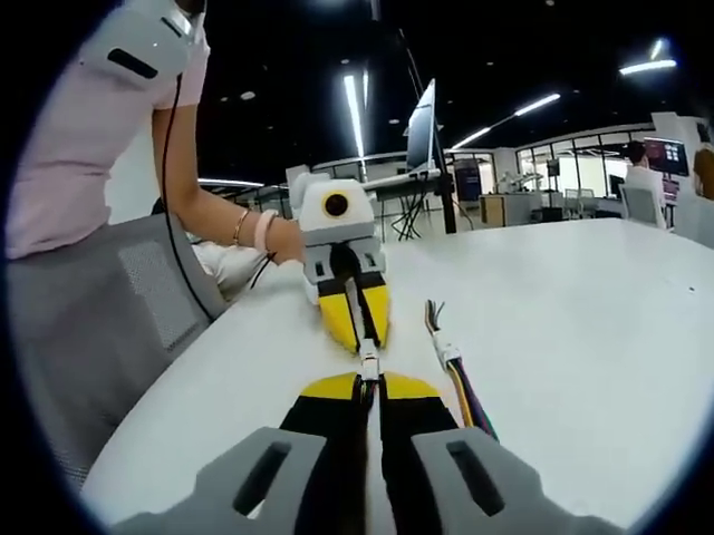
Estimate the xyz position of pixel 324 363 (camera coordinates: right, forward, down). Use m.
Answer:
(-0.028, 0.153, 0.063)

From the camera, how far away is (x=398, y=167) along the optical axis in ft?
18.066

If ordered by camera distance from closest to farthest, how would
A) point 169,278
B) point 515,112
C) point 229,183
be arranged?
point 169,278 < point 515,112 < point 229,183

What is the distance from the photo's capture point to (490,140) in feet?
15.432

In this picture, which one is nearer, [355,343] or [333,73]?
[355,343]

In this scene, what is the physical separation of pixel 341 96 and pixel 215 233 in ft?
11.626

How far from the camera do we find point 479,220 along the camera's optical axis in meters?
4.731

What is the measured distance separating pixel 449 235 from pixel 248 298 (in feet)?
1.463

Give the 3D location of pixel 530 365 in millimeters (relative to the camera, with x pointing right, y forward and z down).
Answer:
(100, 109, 56)

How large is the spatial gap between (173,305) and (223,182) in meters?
5.748

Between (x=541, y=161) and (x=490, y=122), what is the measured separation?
175.0 centimetres

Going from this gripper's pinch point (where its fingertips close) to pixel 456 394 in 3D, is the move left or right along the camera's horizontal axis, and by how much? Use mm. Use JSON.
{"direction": "right", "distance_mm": 38}

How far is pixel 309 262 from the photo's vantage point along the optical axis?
226mm

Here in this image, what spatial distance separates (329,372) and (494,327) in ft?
0.409

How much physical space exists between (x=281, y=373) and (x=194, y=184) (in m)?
0.324

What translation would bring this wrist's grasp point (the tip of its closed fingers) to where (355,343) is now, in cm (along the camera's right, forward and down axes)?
(-1.8, 2.7, -0.7)

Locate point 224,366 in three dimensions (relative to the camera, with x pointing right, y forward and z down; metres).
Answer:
(-0.114, 0.157, 0.077)

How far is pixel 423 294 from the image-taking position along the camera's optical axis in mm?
240

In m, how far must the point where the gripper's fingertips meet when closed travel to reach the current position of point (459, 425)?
0.055

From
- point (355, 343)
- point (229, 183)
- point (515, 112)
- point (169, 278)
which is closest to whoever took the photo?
point (355, 343)

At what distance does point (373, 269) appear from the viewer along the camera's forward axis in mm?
210

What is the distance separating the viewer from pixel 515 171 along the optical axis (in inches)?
188.07

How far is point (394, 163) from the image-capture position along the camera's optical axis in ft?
18.002

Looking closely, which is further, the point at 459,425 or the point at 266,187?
the point at 266,187

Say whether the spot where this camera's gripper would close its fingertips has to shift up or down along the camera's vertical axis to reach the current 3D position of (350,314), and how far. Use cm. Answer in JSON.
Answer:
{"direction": "up", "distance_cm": 2.4}

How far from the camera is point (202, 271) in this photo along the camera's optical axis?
28.4 centimetres

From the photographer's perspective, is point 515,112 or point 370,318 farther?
point 515,112
